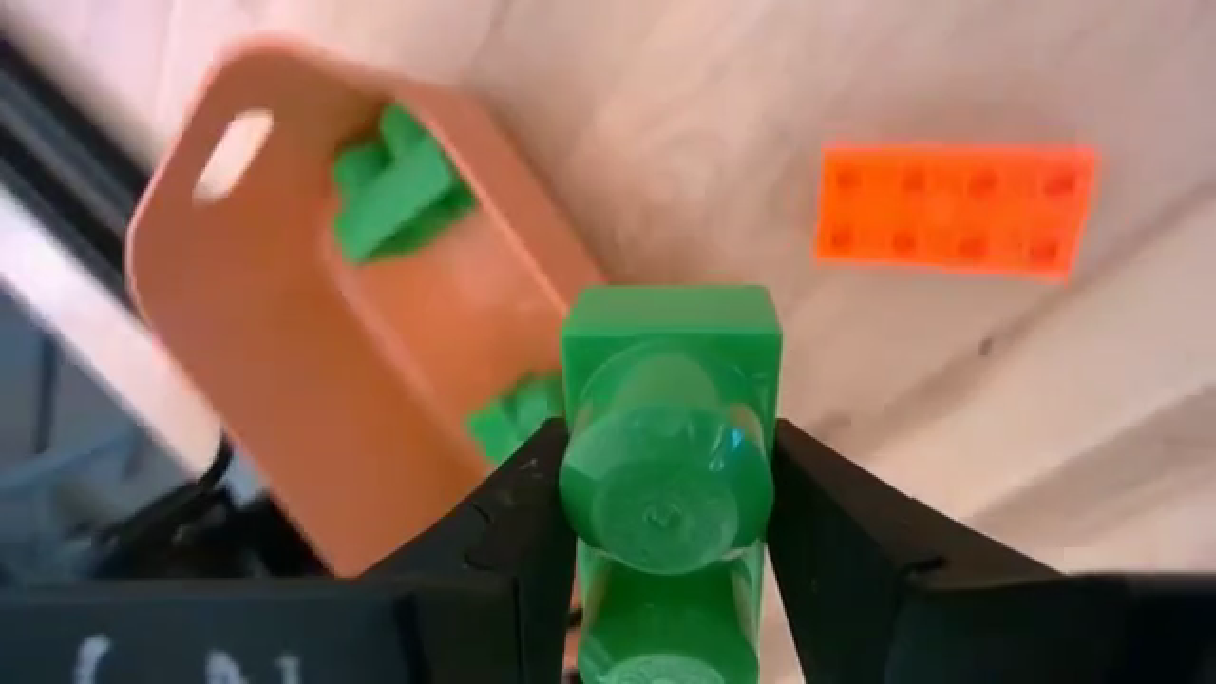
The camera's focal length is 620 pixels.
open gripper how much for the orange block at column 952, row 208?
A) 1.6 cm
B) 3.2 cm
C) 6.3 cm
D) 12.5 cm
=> B
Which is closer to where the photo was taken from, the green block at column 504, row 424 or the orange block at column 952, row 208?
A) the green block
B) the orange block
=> B
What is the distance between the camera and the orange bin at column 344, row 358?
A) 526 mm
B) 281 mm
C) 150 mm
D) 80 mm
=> B
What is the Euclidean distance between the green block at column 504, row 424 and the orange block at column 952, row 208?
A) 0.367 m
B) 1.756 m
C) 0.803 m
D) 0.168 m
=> D
